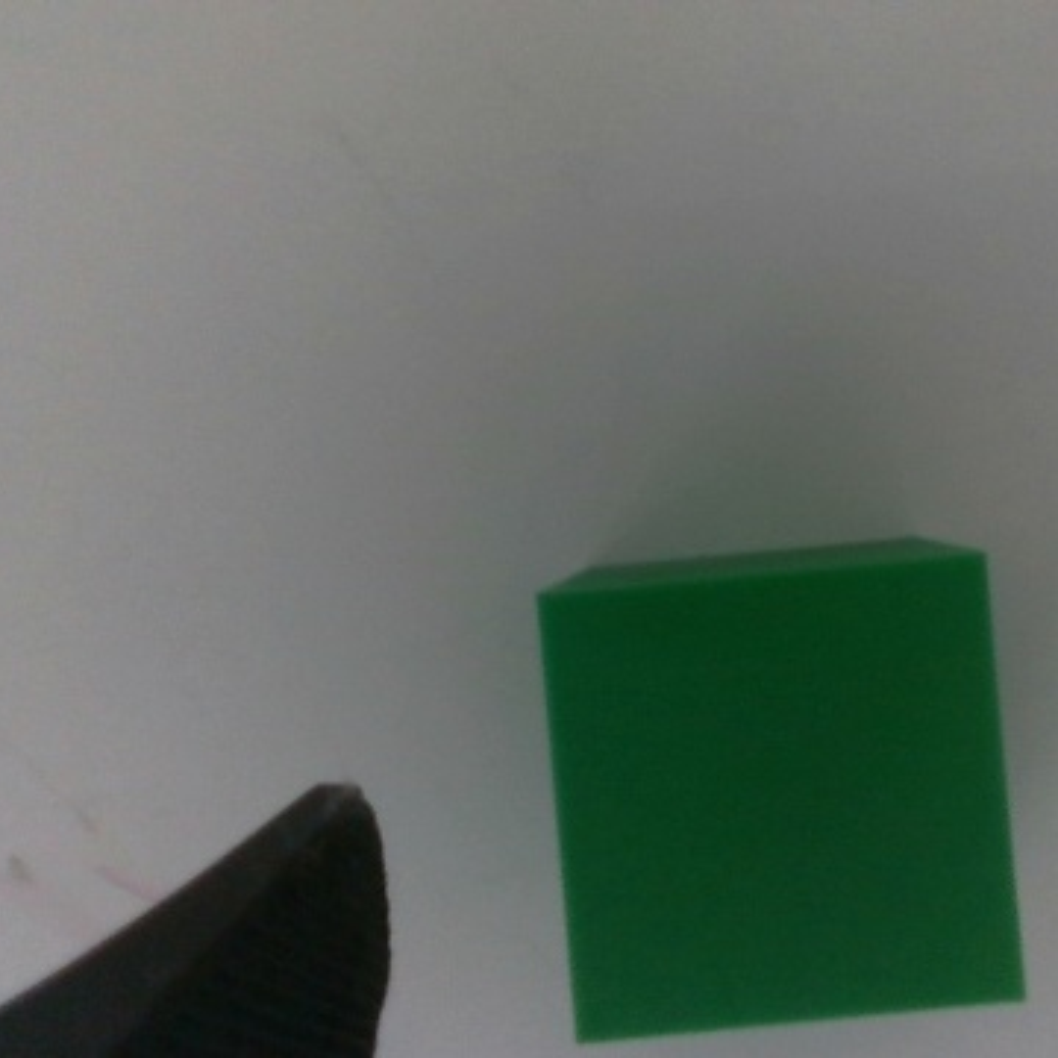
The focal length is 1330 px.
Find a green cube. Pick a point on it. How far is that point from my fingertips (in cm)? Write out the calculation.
Where the fingertips would meet: pixel (792, 881), depth ≈ 11.9 cm
Green cube: pixel (792, 894), depth ≈ 14.7 cm
Forward = object depth - fingertip depth = 14.7 - 11.9 = 2.8 cm
Right of the fingertips ≈ 0.2 cm
Down from the fingertips ≈ 0.9 cm
Total distance = √(forward² + right² + down²) = √(2.8² + 0.2² + 0.9²) = 2.9 cm
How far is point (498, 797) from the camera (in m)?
0.198
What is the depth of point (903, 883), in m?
0.147
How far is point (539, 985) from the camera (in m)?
0.199
